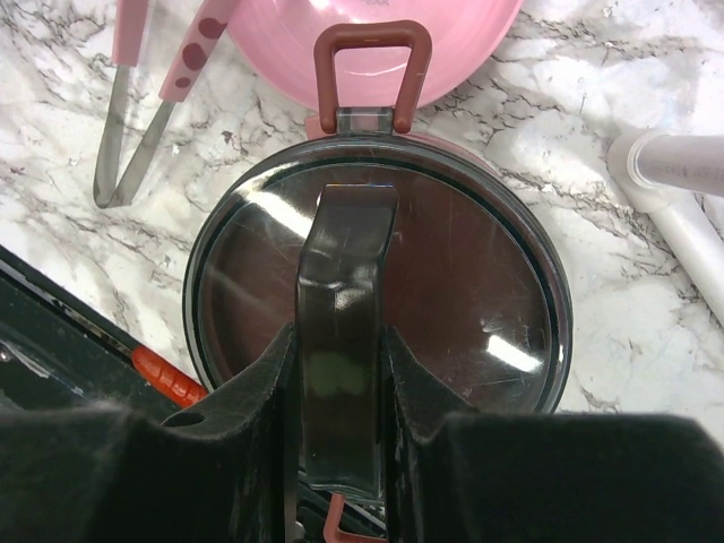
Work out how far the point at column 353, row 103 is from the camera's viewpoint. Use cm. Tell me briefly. Roughly 29.7 cm.
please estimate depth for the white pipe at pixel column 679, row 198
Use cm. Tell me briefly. Somewhere near 26.4 cm.
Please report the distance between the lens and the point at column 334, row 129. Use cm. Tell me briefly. Maybe 14.3 cm.
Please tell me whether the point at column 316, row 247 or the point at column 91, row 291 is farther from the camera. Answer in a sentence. The point at column 91, row 291 is farther.
